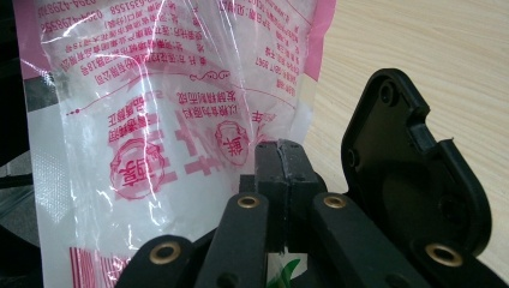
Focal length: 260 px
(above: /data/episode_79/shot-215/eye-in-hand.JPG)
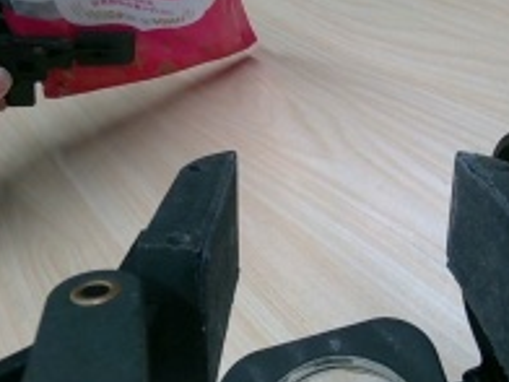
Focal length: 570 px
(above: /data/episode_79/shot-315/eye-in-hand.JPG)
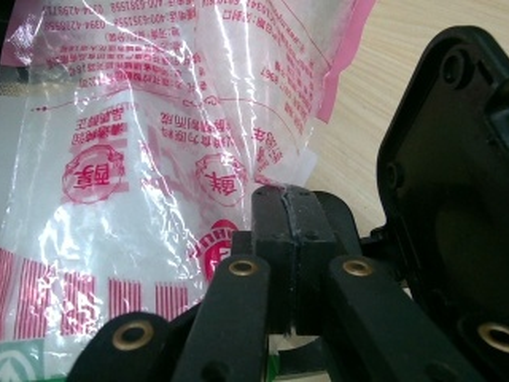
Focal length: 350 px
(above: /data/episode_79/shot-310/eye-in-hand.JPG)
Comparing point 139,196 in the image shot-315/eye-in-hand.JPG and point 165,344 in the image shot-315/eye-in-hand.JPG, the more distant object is point 139,196 in the image shot-315/eye-in-hand.JPG.
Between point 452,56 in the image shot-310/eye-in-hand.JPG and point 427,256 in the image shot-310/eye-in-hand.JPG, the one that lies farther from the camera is point 427,256 in the image shot-310/eye-in-hand.JPG.
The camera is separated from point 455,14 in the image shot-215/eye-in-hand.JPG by three hundred seventeen millimetres.
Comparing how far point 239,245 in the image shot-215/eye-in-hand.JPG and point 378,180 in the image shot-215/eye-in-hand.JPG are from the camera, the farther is point 378,180 in the image shot-215/eye-in-hand.JPG.
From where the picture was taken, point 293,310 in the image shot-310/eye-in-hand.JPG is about eighty-one millimetres away.
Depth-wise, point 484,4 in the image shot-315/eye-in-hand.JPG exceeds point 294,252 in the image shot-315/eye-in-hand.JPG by eighty-five millimetres.
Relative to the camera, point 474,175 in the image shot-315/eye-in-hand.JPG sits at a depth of eighty-nine millimetres.
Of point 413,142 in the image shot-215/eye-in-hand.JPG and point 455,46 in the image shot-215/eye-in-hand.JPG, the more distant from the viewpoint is point 455,46 in the image shot-215/eye-in-hand.JPG.
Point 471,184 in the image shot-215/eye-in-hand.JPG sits sixty-nine millimetres from the camera.
